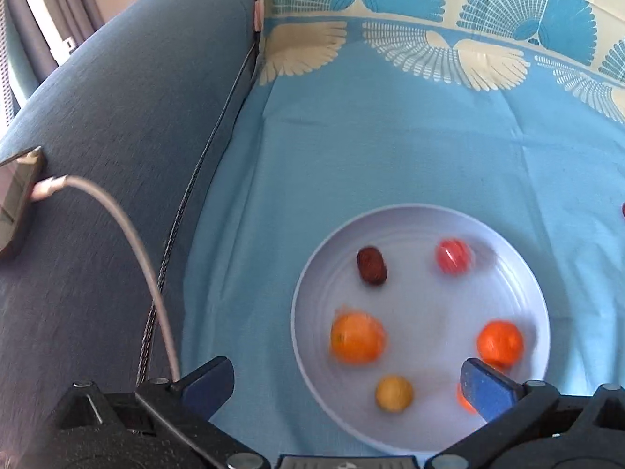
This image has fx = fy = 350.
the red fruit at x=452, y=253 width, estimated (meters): 0.030
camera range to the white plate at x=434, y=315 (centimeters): 26.8
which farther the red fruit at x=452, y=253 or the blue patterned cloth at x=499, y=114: blue patterned cloth
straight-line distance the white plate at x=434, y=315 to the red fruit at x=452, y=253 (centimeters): 5.1
